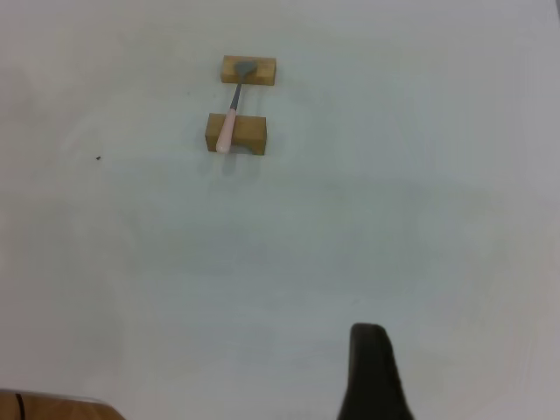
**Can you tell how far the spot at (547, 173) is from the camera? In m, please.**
0.559 m.

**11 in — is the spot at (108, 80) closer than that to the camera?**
No.

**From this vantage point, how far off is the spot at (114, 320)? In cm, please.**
47.8 cm.

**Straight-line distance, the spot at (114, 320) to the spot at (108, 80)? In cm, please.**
28.5 cm.

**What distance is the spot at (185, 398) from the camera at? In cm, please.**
44.6 cm.

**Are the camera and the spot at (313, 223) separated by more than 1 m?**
No.

